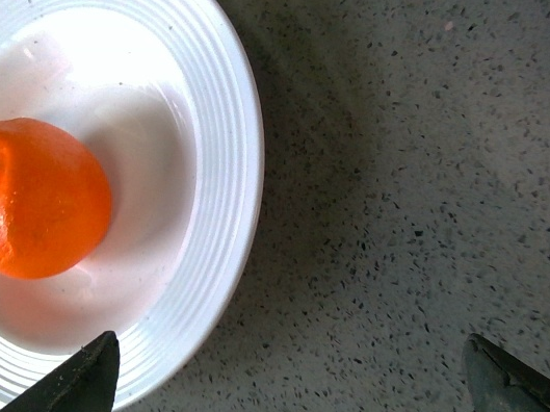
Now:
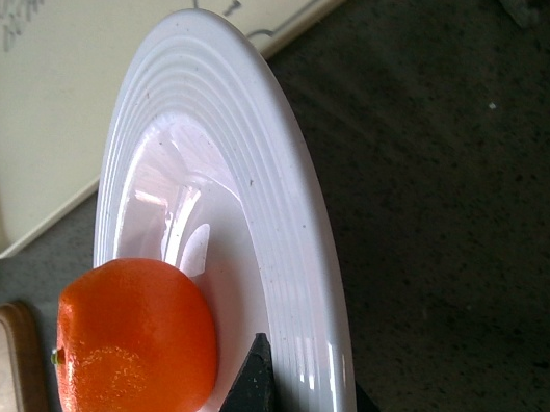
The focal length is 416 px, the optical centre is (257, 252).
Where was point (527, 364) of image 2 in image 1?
[359, 191]
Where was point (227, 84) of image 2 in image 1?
out of view
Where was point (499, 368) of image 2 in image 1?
[339, 196]
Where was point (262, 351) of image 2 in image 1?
on the gripper
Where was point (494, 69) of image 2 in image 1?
out of view
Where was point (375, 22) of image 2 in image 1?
out of view
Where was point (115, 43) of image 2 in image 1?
out of view
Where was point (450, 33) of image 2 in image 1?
out of view
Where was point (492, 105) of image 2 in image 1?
out of view
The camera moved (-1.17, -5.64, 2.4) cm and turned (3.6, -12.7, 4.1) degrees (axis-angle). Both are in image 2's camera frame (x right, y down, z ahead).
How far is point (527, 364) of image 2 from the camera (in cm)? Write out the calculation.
Same point in image 1: (359, 191)
Lens distortion: small
With the camera's turn undone = (359, 191) rotated by (-3.6, 12.7, -4.1) degrees = (459, 203)
Disparity in y = 203 - 364 = -161 px
Pixels from centre = 203 - 252 = -49 px
Depth = (focal length * move down - pixels from centre * move ahead) / disparity = (416 * (-5.64) - (-49) * 2.4) / (-161) = (-2346.24 - (-117.6)) / (-161) = -2228.64 / (-161) = 13.8 cm
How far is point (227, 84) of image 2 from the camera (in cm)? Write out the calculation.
Same point in image 1: out of view, so can't triangulate
Depth ≈ 9.1 cm
